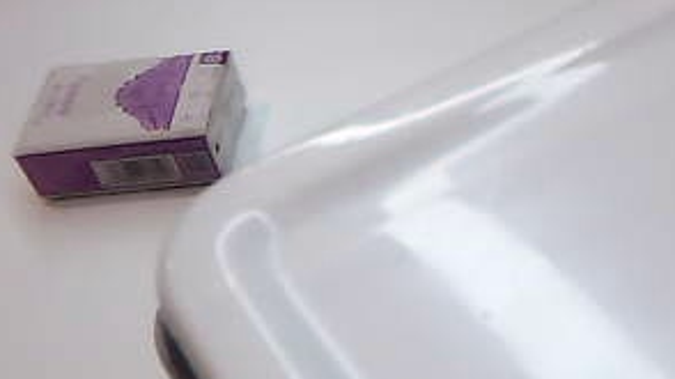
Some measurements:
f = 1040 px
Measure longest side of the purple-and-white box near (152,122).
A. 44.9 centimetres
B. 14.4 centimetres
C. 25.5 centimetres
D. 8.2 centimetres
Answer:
D.
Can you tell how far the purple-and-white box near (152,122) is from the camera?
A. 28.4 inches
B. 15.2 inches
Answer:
B.
